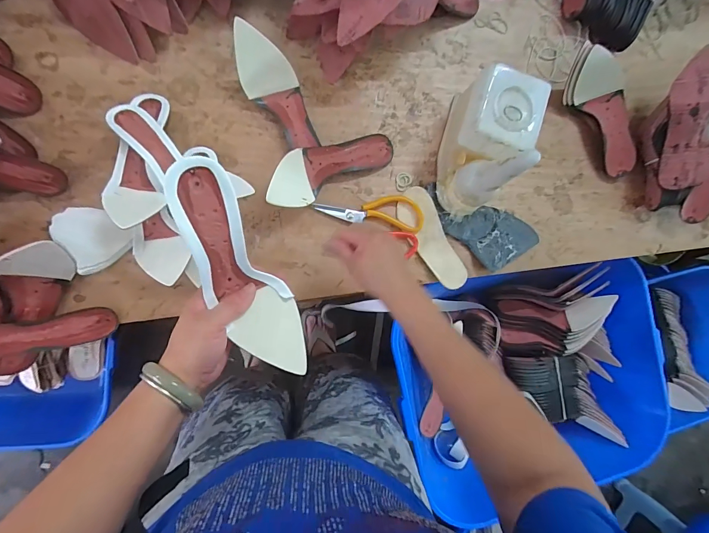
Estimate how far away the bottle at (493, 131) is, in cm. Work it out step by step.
Opposite edges: (502, 63), (461, 217)
Actual span ~ 24.7 cm
Span in pixels = sqrt((502 - 461)**2 + (217 - 63)**2) = 159 px
Focal length ~ 360 px
Depth = focal length * actual span / span in pixels = 360 * 24.7 / 159 = 55.9 cm
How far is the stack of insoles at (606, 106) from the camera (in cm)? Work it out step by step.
Opposite edges: (588, 41), (610, 177)
Actual span ~ 24.2 cm
Span in pixels = sqrt((610 - 588)**2 + (177 - 41)**2) = 138 px
Depth = focal length * actual span / span in pixels = 360 * 24.2 / 138 = 63.1 cm
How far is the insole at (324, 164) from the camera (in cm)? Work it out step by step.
Opposite edges: (265, 200), (387, 137)
Actual span ~ 21.6 cm
Span in pixels = sqrt((387 - 265)**2 + (200 - 137)**2) = 137 px
Depth = focal length * actual span / span in pixels = 360 * 21.6 / 137 = 56.8 cm
